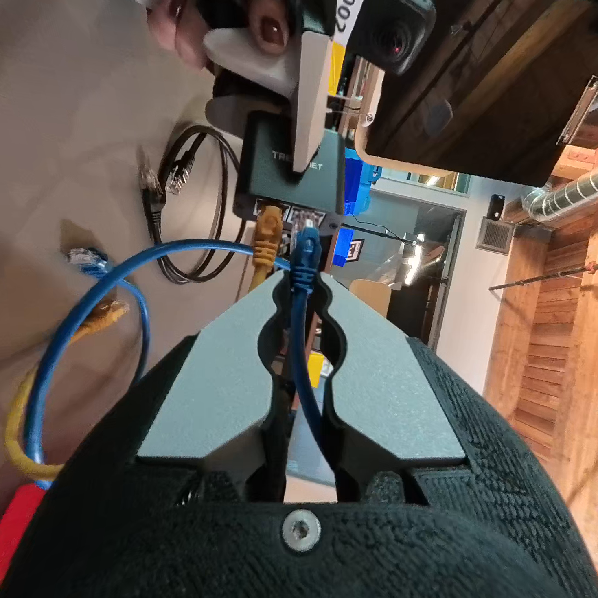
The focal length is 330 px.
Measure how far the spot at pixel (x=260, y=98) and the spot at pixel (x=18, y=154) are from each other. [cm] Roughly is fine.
12 cm.

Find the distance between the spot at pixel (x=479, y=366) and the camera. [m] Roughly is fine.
3.96 m.

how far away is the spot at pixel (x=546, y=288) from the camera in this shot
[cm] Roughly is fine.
381 cm.

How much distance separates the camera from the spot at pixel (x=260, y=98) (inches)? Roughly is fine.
7 in.

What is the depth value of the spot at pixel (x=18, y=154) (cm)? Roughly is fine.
16 cm.

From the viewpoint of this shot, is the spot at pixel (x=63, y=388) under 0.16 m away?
No.

